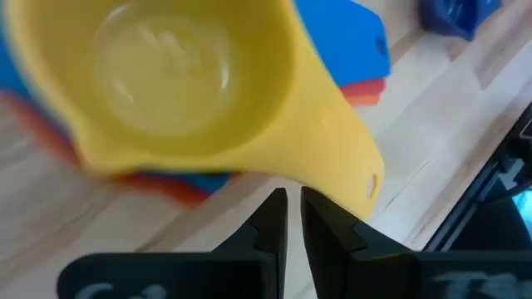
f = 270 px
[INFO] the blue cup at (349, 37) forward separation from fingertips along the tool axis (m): 0.082
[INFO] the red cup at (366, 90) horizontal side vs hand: right
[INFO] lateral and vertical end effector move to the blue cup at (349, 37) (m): right: 0.039 and up: 0.065
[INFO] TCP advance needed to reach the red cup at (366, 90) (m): 0.090
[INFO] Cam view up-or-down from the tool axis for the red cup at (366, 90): up
